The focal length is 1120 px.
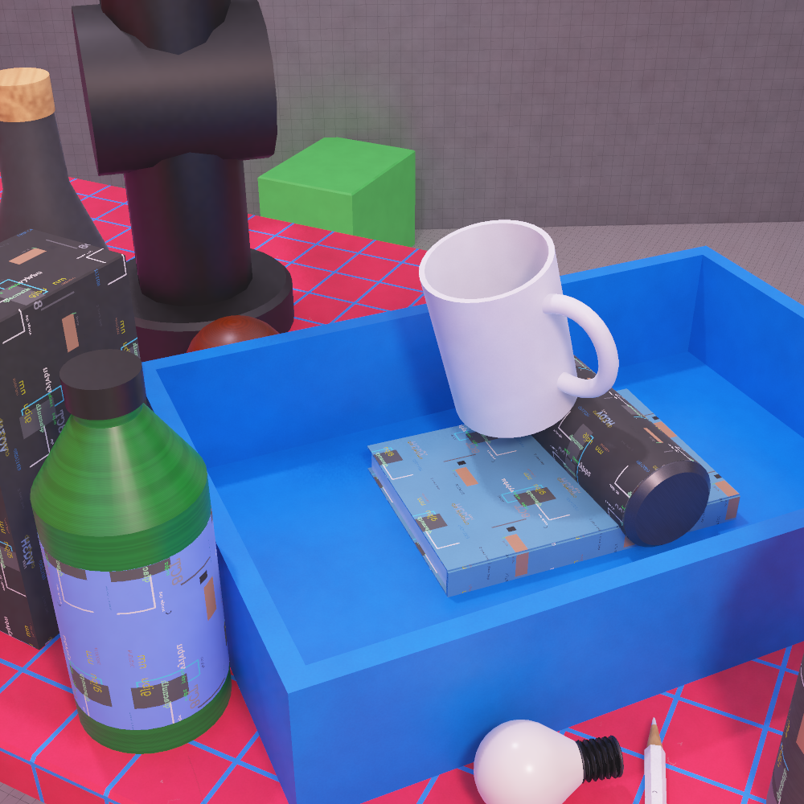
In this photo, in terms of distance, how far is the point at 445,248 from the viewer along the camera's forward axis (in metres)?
0.597

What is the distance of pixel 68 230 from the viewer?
21.79 inches

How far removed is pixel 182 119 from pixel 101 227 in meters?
0.303

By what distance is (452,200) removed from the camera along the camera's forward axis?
308.1 centimetres

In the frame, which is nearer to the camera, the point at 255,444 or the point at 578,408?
the point at 578,408

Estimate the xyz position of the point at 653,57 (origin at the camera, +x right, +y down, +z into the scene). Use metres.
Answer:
(0.649, -0.889, 2.898)

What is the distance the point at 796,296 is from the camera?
2773 millimetres

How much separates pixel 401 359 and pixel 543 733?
0.926 ft

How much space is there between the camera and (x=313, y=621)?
21.41 inches

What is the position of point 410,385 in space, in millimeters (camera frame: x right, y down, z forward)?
(5, -10, 682)

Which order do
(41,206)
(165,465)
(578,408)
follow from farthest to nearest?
(578,408), (41,206), (165,465)

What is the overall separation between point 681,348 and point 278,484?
0.984 feet

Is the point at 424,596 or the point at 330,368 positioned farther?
the point at 330,368

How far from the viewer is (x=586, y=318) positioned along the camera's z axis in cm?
54.7

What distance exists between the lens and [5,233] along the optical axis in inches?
21.69

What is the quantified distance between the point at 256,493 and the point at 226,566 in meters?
0.161

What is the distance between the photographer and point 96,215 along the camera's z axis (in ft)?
3.199
